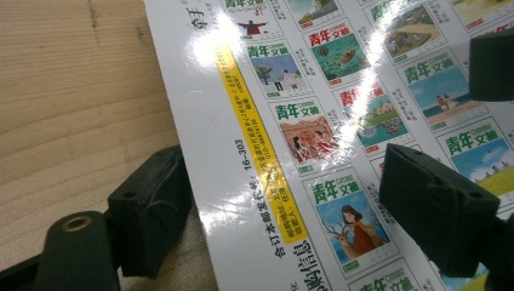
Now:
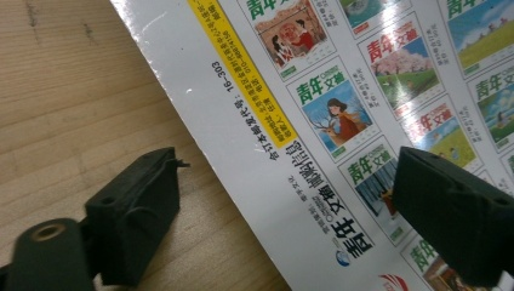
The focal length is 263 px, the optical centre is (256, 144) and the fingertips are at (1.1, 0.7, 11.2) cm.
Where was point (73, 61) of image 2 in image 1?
[125, 60]
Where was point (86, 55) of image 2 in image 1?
[137, 55]
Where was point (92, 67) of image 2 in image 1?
[141, 66]
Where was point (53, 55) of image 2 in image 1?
[109, 53]
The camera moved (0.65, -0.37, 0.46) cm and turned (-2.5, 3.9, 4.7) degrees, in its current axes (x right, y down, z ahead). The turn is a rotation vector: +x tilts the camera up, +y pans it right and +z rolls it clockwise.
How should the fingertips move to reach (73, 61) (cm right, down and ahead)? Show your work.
Same point in image 1: (125, 60)
Lens distortion: small
With the camera's turn undone = (125, 60) rotated by (2.5, -3.9, -4.7) degrees = (92, 56)
Disparity in x = 92 - 73 = 19 px
Pixels from centre = 92 - 256 = -164 px
Depth = (focal length · move right - pixels from centre · move ahead) / disparity = (263 · 0.65 - (-164) · 0.46) / 19 = (170.95 - (-75.44)) / 19 = 246.39 / 19 = 13.0 cm
Right of the camera ≈ -9.2 cm
Down from the camera ≈ -4.2 cm
Offset = (right, down, depth) - fingertips = (-9.2, -4.2, 13.0) - (1.1, 0.7, 11.2) = (-10.3, -4.9, 1.8) cm
If I closed now, would that point be between the fingertips? no
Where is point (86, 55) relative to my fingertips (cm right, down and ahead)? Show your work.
Same point in image 1: (137, 55)
Lens distortion: small
With the camera's turn undone = (137, 55) rotated by (2.5, -3.9, -4.7) degrees = (105, 50)
Disparity in x = 105 - 86 = 19 px
Pixels from centre = 105 - 256 = -151 px
Depth = (focal length · move right - pixels from centre · move ahead) / disparity = (263 · 0.65 - (-151) · 0.46) / 19 = (170.95 - (-69.46)) / 19 = 240.41 / 19 = 12.7 cm
Right of the camera = (x - centre x) · depth / focal length = (86 - 256) · 12.7 / 263 = -8.2 cm
Down from the camera = (y - centre y) · depth / focal length = (55 - 144) · 12.7 / 263 = -4.3 cm
Offset = (right, down, depth) - fingertips = (-8.2, -4.3, 12.7) - (1.1, 0.7, 11.2) = (-9.3, -5.0, 1.5) cm
If I closed now, would that point be between the fingertips? no
